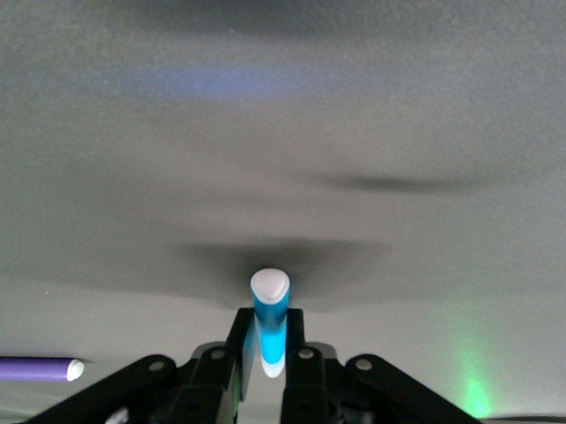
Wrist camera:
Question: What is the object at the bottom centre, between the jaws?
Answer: A blue marker-like cylinder with white ends

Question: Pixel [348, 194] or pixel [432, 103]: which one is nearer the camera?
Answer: pixel [432, 103]

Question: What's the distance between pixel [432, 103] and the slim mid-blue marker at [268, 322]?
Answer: roughly 10.7 cm

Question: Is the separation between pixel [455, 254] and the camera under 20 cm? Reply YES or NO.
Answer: YES

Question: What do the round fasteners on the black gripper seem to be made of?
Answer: Metal

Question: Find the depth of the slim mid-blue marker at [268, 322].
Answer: roughly 14.5 cm

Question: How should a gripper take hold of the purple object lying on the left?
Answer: Across its narrow width, gently

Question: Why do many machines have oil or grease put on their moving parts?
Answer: It reduces friction and wear so the parts move smoothly.

